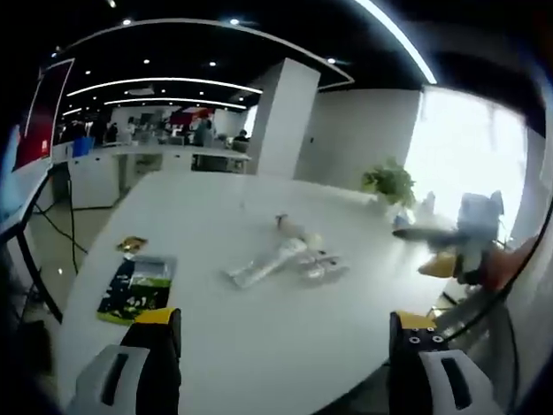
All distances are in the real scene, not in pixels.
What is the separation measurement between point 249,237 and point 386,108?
117.26 inches

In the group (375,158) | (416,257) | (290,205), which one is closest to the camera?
(416,257)

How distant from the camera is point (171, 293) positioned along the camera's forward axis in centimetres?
22.9

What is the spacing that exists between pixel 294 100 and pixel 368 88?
4.371 ft

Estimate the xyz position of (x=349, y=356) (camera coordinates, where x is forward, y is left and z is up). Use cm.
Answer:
(17.9, -9.6, -19.8)

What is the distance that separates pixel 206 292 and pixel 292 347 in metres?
0.151

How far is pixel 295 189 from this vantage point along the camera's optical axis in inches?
41.65

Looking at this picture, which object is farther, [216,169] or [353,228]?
[216,169]

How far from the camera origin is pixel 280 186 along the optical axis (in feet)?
3.520

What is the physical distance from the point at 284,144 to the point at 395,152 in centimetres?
165.4

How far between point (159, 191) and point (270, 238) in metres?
0.489

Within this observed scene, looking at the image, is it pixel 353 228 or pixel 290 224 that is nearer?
pixel 290 224

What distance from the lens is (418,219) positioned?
0.807m

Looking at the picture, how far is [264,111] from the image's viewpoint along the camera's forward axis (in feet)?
8.626

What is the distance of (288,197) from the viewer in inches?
34.09

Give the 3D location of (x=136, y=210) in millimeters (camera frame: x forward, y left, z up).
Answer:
(448, 421, 4)

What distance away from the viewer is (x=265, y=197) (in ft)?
2.593

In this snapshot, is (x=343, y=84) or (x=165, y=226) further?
(x=343, y=84)

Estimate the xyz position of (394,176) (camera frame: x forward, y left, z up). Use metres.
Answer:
(0.985, -0.721, 0.210)

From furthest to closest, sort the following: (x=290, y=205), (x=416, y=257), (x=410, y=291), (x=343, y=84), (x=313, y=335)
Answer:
(x=343, y=84)
(x=290, y=205)
(x=416, y=257)
(x=410, y=291)
(x=313, y=335)

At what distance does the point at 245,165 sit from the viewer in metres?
2.768

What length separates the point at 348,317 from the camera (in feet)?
0.823

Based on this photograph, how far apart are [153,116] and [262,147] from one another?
3522mm
